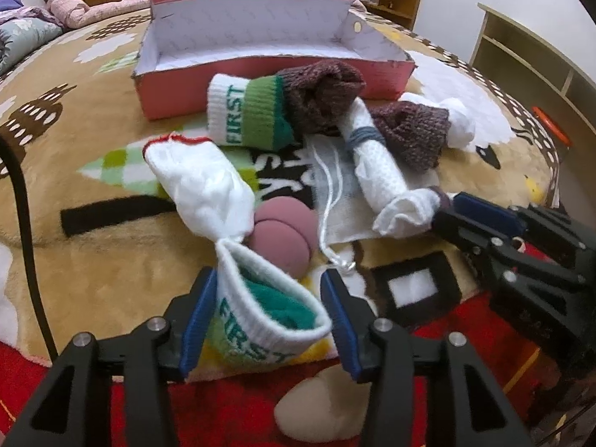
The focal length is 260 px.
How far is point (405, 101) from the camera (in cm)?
18.1
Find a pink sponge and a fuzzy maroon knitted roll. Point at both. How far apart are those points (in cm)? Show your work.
Pink sponge: pixel (284, 234), depth ≈ 13.0 cm
Fuzzy maroon knitted roll: pixel (319, 92), depth ≈ 16.0 cm
Difference across the image ≈ 9.4 cm
Depth difference = 16.0 − 13.0 = 3.0 cm
Distance = √(difference across the image² + depth difference²) = √(9.4² + 3.0²) = 9.9 cm
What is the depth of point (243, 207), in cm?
12.8
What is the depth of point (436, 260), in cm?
15.9
